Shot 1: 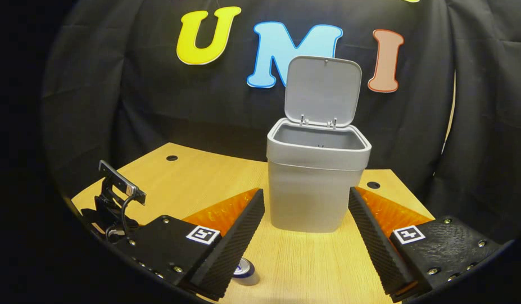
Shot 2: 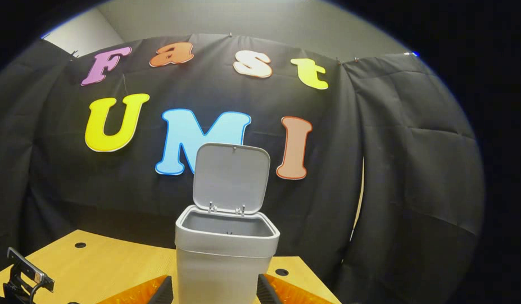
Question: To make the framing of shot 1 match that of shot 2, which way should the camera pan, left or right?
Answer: Right

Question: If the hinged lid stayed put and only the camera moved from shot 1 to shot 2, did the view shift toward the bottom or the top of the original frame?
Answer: The top

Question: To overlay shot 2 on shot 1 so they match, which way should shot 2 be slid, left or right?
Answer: Right

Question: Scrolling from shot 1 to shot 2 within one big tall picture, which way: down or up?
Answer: Up

